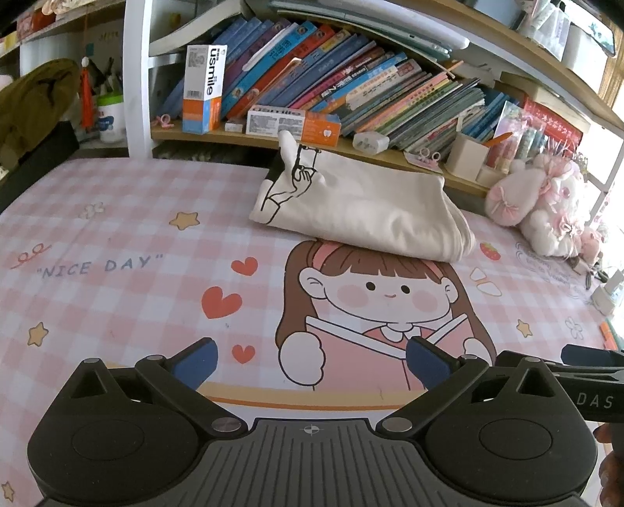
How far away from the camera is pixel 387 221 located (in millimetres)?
299

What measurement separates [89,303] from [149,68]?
0.366 m

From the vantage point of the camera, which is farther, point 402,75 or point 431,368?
point 402,75

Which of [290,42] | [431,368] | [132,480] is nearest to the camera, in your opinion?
[132,480]

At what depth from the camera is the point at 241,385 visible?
0.181 metres

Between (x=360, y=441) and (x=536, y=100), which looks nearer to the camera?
(x=360, y=441)

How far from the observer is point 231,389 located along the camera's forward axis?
17.8 centimetres

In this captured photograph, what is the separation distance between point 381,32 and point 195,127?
0.313 m

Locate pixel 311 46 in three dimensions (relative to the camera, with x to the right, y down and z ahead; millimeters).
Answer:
(-3, -349, 363)

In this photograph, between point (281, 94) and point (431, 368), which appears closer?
point (431, 368)

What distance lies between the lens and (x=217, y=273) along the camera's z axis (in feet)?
0.823

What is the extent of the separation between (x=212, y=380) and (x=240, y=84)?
44.3 cm

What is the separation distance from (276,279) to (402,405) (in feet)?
0.488

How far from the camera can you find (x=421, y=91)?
15.96 inches

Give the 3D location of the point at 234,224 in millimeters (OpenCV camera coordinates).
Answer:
(-84, -47, 307)

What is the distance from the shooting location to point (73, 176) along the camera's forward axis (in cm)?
34.2

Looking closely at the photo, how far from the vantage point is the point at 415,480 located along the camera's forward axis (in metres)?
0.040

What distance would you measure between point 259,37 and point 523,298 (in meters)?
0.542

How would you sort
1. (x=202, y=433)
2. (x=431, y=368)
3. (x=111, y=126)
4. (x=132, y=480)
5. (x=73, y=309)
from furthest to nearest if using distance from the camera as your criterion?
(x=111, y=126) → (x=73, y=309) → (x=431, y=368) → (x=202, y=433) → (x=132, y=480)

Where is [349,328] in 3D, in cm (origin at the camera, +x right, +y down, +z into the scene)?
(3.0, 4.8, 23.3)

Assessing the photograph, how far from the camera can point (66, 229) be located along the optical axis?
0.255m

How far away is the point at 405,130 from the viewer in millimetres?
448

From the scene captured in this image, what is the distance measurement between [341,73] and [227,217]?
0.297m
